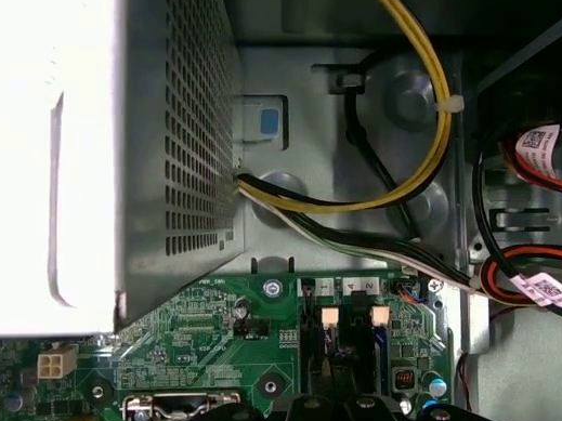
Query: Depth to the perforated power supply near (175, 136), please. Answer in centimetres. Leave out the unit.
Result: 7.8
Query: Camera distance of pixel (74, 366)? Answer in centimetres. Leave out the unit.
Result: 19.0
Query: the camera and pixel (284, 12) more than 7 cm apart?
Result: Yes.
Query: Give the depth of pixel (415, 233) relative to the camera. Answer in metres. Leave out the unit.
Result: 0.198
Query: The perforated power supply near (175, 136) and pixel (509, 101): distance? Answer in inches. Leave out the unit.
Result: 5.3
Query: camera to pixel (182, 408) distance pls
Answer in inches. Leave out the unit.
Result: 7.4
